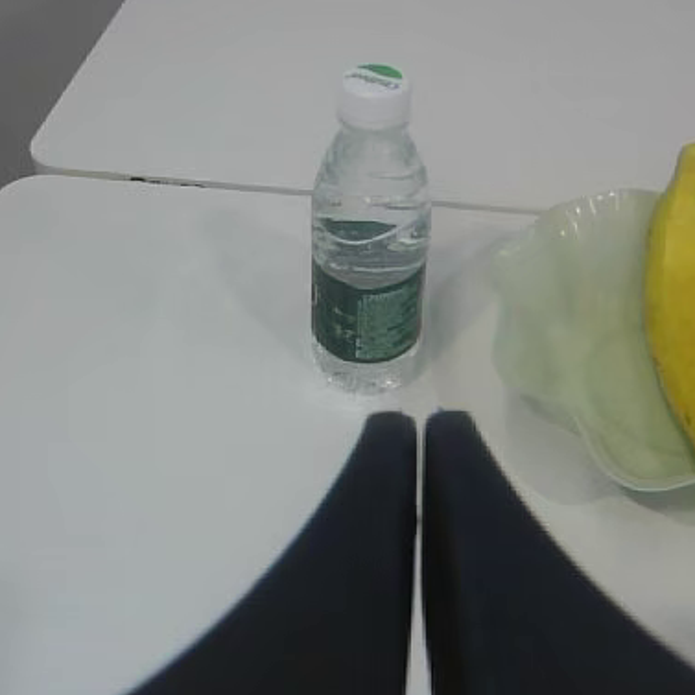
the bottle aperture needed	5.4 cm
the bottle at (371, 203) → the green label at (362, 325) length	6.6 cm
